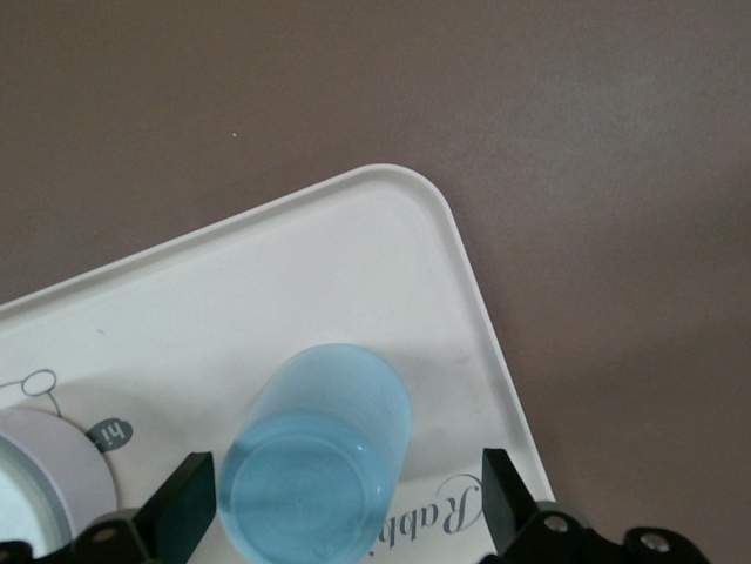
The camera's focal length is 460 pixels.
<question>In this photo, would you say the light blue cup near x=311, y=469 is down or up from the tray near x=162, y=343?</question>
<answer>down</answer>
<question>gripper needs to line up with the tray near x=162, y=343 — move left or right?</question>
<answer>left</answer>
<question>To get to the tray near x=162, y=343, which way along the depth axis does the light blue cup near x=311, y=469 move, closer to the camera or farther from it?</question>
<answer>farther</answer>
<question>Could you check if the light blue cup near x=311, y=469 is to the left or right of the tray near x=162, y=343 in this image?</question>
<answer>right</answer>
